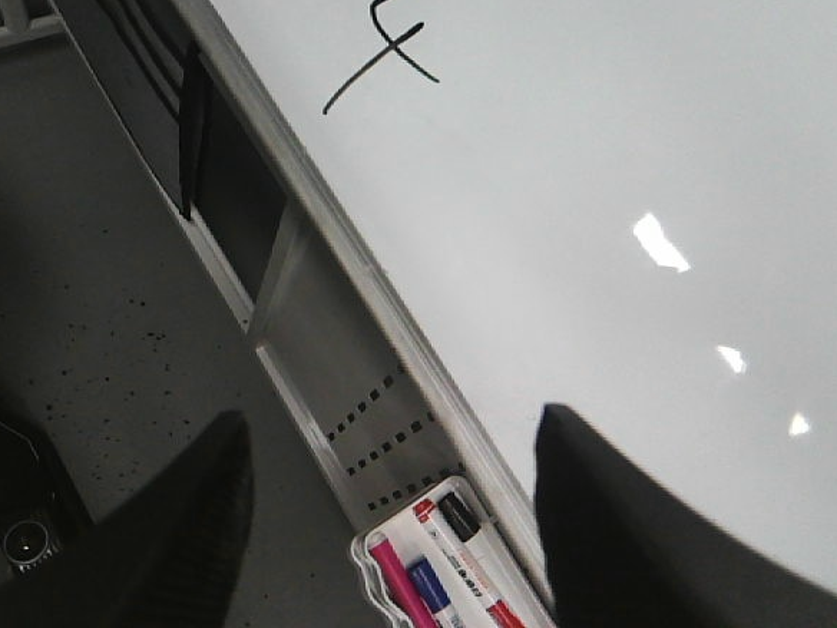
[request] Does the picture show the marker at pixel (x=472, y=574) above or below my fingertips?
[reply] In the picture, the marker at pixel (x=472, y=574) is below the fingertips.
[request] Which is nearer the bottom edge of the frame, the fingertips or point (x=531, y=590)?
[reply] Point (x=531, y=590) is nearer the bottom of the frame than the fingertips.
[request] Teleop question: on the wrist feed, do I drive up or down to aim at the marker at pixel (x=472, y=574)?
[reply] Direction: down.
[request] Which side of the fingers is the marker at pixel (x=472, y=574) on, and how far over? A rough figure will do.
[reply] About 50 mm to the right.
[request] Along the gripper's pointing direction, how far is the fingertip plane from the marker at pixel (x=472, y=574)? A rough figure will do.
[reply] Roughly 273 mm.
